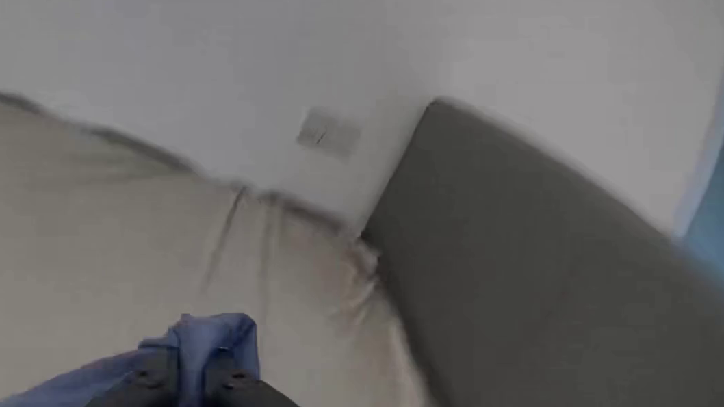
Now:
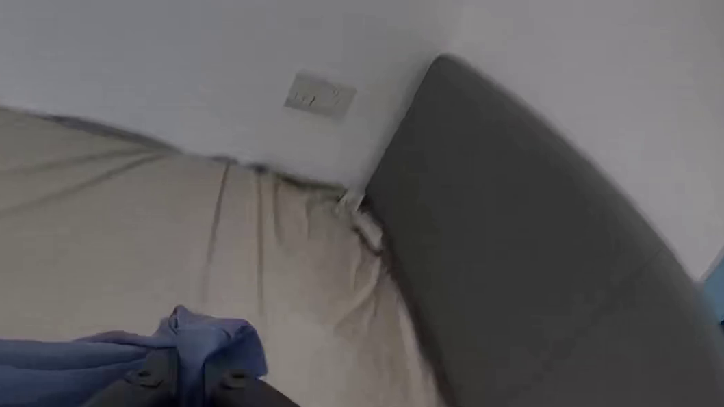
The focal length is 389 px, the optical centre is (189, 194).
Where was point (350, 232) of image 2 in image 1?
[348, 258]
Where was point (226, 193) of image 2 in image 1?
[237, 214]
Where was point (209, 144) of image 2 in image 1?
[227, 169]
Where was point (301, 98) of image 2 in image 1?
[312, 133]
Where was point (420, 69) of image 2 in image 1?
[417, 111]
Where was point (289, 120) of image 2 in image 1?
[300, 153]
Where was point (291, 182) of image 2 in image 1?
[299, 211]
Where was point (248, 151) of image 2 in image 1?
[262, 179]
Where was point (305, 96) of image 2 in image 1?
[316, 132]
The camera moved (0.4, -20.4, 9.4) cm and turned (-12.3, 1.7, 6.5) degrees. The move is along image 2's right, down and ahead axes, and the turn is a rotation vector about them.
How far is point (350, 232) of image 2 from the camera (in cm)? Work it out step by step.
Match in image 1: (348, 258)
Lens distortion: too large to triangulate
Depth by eye: about 95.5 cm
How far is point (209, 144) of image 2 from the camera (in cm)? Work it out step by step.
Match in image 1: (227, 169)
Lens distortion: small
With the camera's turn undone = (227, 169) rotated by (12.3, -1.7, -6.5) degrees = (209, 79)
Disparity in y = 79 - 144 = -65 px
Pixels from centre = 79 - 194 = -115 px
Depth = (focal length * move down - pixels from centre * move ahead) / disparity = (389 * (-20.4) - (-115) * 9.4) / (-65) = (-7935.6 - (-1081)) / (-65) = -6854.6 / (-65) = 105.5 cm
